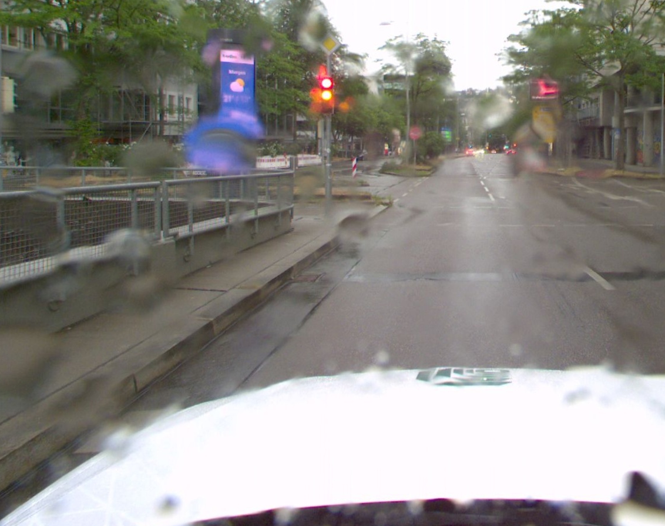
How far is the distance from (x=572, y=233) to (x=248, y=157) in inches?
418

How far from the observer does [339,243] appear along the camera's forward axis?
33.5 ft

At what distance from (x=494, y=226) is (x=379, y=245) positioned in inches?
123

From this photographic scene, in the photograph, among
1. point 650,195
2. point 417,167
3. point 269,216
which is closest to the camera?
point 269,216

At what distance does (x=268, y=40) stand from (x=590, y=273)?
2022 inches

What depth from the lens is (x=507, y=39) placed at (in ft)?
135

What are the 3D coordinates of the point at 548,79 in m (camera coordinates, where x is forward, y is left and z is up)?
(37.09, -15.31, 12.62)

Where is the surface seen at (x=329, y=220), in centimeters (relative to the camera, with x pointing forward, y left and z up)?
(1200, -1, 87)

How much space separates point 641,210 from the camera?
550 inches

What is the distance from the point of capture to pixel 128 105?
146 ft

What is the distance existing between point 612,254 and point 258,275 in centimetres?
513

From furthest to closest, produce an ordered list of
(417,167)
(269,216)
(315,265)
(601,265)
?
(417,167), (269,216), (315,265), (601,265)

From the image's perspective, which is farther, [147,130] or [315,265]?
[147,130]

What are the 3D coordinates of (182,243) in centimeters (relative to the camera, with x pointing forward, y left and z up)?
(710, 162, 26)

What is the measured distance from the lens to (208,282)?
695 cm

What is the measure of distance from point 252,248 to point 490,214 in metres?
7.30

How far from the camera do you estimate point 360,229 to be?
11817 mm

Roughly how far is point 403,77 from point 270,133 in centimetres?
3099

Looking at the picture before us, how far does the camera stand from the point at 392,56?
4606cm

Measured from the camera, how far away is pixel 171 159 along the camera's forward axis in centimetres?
3747

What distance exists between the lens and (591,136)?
6624 cm

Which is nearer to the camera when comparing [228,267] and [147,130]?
[228,267]

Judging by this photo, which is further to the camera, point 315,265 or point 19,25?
point 19,25
